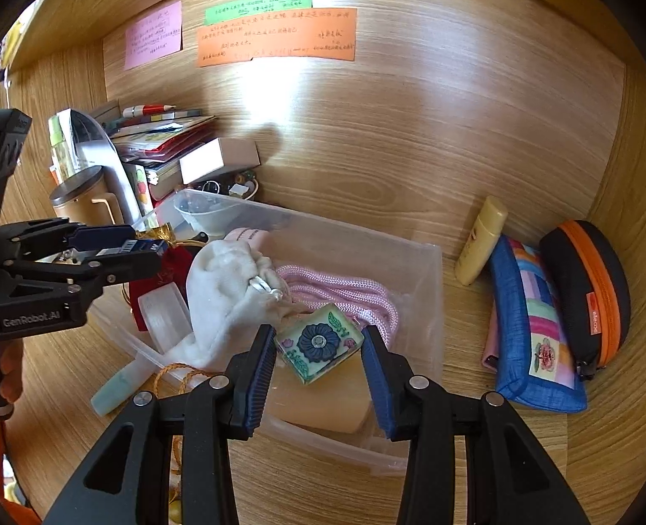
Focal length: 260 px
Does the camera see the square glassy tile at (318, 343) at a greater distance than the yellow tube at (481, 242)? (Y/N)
N
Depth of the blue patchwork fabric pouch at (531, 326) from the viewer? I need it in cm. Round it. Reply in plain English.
The blue patchwork fabric pouch at (531, 326) sits 15 cm from the camera.
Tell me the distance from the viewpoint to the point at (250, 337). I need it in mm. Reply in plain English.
From the viewpoint of this photo, the point at (250, 337) is 121 mm away.
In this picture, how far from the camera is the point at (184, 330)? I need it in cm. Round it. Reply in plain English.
Measured from the camera, the point at (184, 330) is 14 cm away.
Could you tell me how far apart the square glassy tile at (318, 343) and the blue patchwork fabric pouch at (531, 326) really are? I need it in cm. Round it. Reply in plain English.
Measured point to point, the square glassy tile at (318, 343) and the blue patchwork fabric pouch at (531, 326) are 17 cm apart.
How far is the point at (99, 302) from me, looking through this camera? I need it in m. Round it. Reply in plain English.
The camera sees the point at (99, 302) at a depth of 0.22 m.
